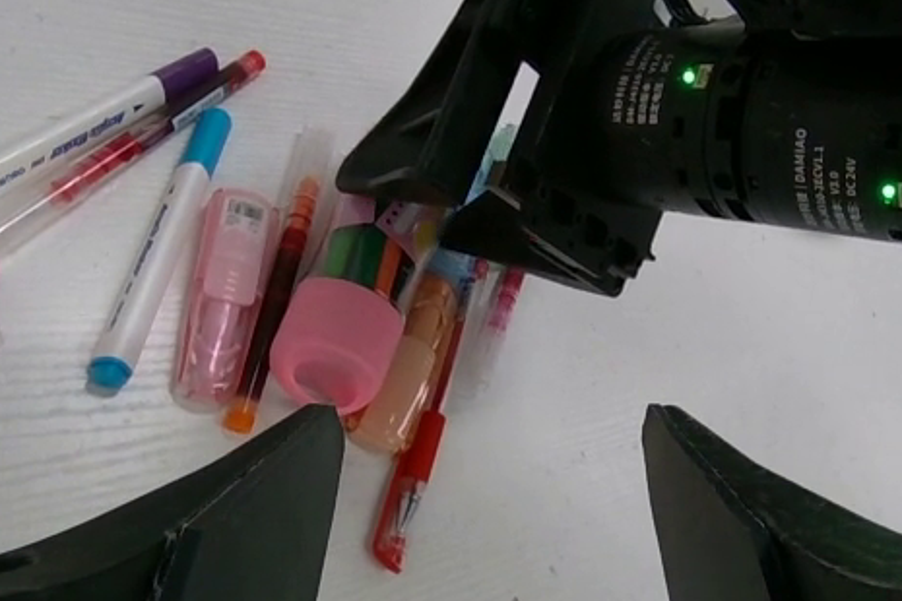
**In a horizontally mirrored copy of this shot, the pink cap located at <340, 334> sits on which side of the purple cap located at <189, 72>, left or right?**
left

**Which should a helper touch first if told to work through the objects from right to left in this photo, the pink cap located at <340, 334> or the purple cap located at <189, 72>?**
the pink cap

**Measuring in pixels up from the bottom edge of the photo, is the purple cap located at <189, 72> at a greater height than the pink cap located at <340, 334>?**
yes

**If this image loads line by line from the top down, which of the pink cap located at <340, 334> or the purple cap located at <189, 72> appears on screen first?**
the purple cap

